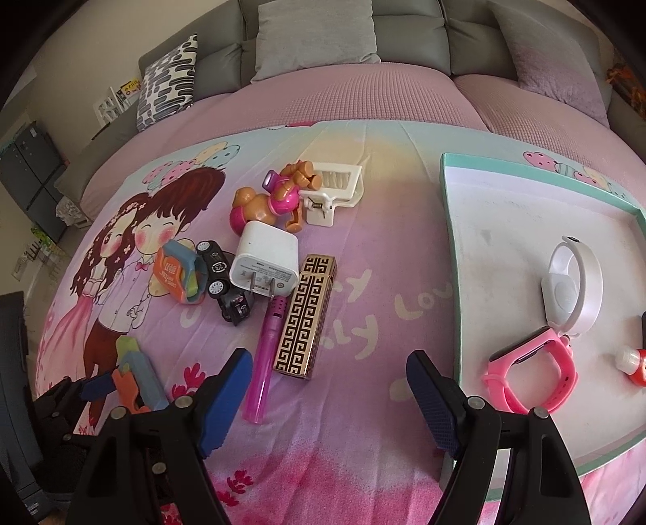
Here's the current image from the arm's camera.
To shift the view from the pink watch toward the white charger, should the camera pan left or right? left
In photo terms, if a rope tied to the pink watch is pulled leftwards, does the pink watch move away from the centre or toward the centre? toward the centre
